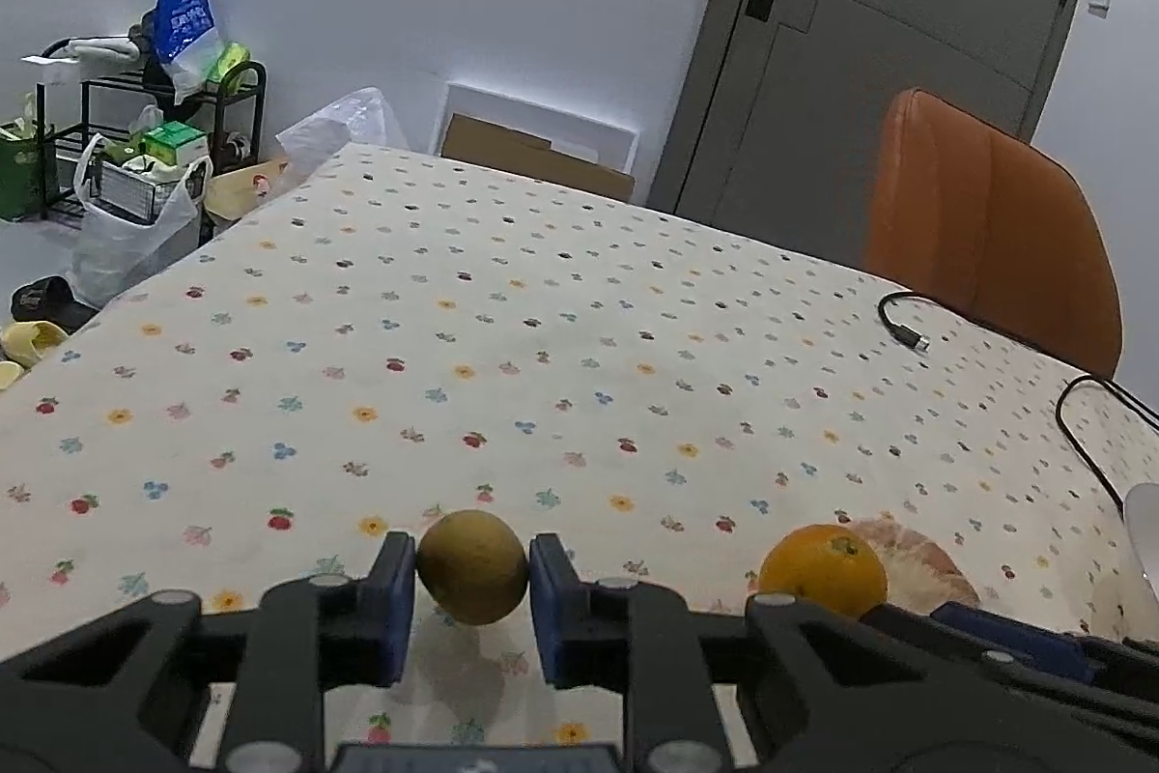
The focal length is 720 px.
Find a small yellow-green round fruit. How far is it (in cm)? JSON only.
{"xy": [472, 567], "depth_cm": 14.3}
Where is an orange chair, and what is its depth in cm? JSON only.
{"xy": [987, 219], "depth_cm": 59.3}
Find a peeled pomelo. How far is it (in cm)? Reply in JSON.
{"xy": [924, 567], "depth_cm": 19.8}
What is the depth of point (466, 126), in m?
1.588
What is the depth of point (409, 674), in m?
0.160
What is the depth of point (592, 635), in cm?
10.1
